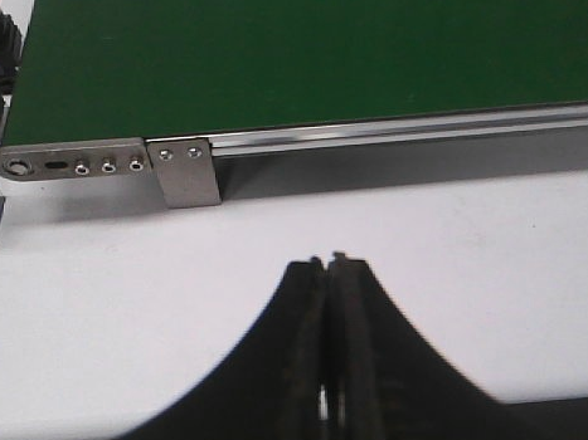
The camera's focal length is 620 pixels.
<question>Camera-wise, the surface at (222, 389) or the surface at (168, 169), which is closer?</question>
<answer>the surface at (222, 389)</answer>
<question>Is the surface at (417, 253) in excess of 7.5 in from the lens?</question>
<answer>yes</answer>
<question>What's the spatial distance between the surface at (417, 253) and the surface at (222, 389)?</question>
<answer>about 12.5 in</answer>
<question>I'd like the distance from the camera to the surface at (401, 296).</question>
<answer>about 14.5 in</answer>
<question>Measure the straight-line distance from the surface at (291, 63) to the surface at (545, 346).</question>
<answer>about 8.6 in</answer>
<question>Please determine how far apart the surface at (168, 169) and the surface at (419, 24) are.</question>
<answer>about 7.1 in</answer>
